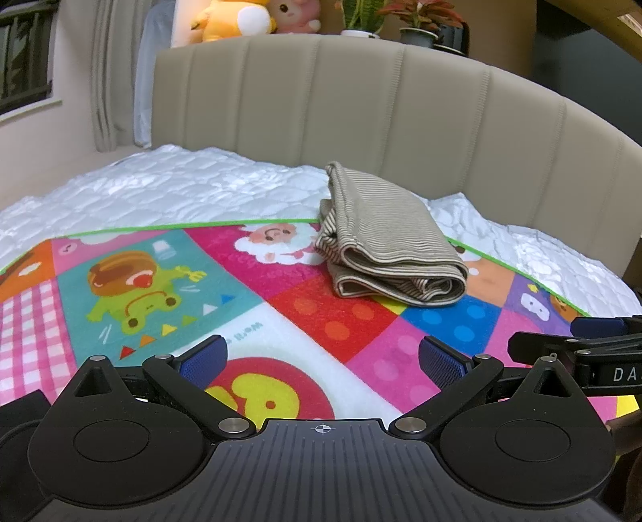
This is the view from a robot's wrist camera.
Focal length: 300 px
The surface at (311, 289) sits 0.305 metres from the camera.
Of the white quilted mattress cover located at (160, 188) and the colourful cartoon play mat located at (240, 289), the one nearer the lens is the colourful cartoon play mat.
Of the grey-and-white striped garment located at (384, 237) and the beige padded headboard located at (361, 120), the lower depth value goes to the grey-and-white striped garment.
